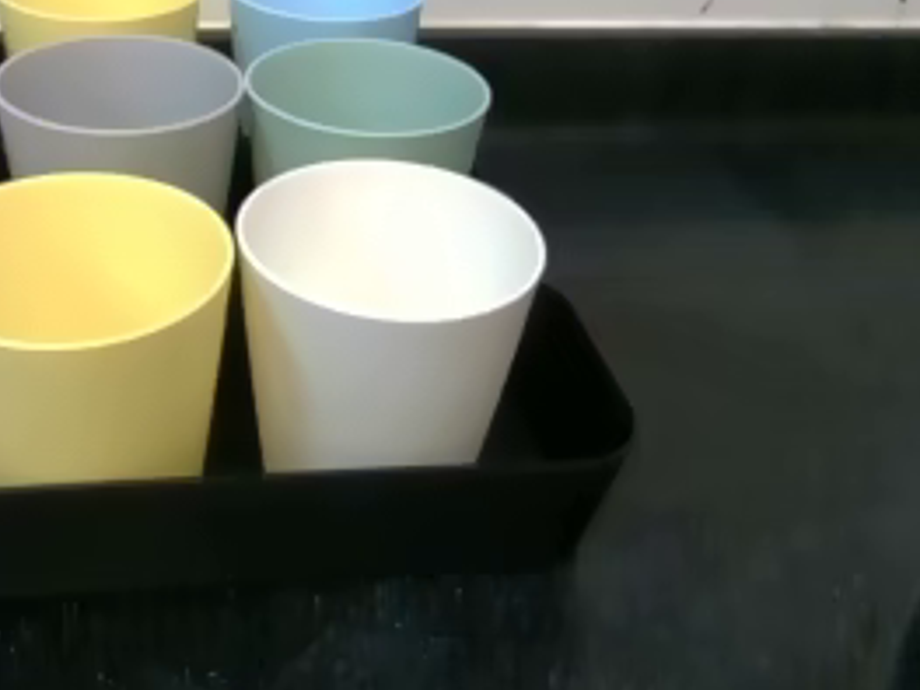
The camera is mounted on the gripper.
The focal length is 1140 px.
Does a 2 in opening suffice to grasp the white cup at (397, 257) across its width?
no
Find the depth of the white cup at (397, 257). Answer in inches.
The white cup at (397, 257) sits about 12.2 in away.
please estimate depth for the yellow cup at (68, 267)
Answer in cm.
29.4 cm from the camera.
